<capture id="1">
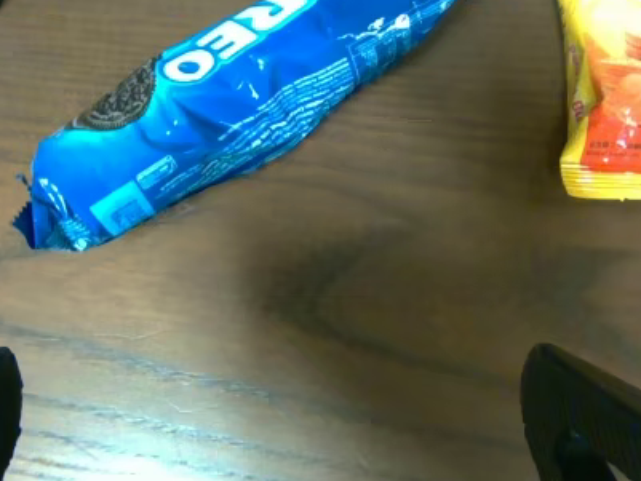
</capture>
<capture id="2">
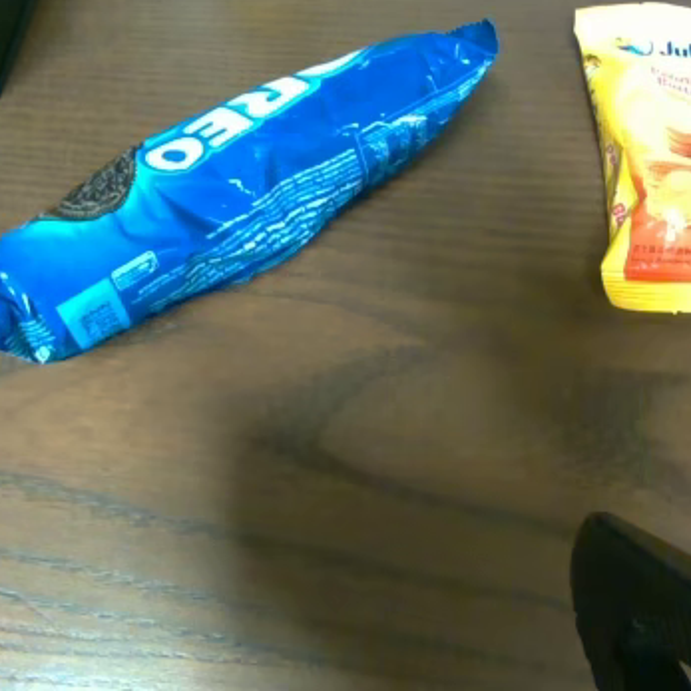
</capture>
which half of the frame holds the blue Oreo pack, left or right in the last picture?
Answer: left
